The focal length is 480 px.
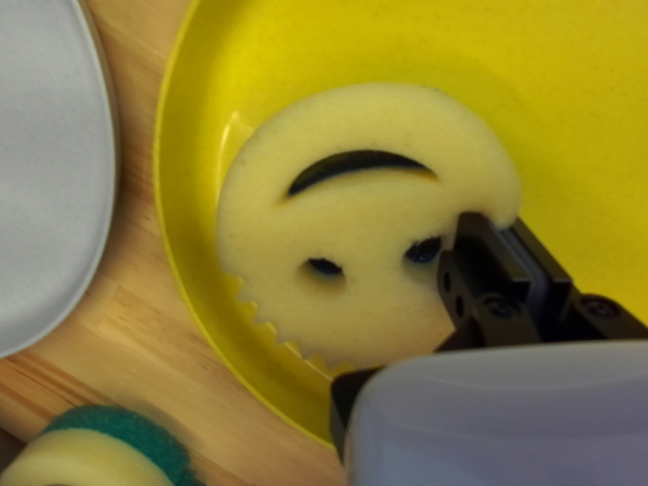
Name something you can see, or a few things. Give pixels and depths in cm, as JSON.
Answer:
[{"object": "yellow plate", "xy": [619, 117], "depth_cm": 17.0}, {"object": "round smiling-face sponge", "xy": [367, 217], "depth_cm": 15.4}]

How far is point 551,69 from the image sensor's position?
0.168 meters

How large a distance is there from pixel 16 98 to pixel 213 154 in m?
0.090

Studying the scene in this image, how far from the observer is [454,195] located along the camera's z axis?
0.148m

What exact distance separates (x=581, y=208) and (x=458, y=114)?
74mm

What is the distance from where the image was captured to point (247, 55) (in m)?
0.178

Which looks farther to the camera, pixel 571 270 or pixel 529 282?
pixel 571 270

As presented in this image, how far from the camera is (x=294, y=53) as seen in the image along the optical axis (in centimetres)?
17.6

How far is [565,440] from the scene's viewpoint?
2.58 inches

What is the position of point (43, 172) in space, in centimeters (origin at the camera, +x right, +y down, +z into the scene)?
(-12.6, -3.2, 20.8)

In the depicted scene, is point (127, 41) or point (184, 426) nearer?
point (127, 41)

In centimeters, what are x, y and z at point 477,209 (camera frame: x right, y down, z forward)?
(4.7, -1.0, 15.0)

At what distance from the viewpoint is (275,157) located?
14.6 centimetres

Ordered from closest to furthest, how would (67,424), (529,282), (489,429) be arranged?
(489,429)
(529,282)
(67,424)

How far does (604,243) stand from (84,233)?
218 mm

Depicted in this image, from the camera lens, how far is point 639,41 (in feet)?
0.531

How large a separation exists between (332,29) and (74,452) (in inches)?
8.83

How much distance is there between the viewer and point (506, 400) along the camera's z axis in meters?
0.071
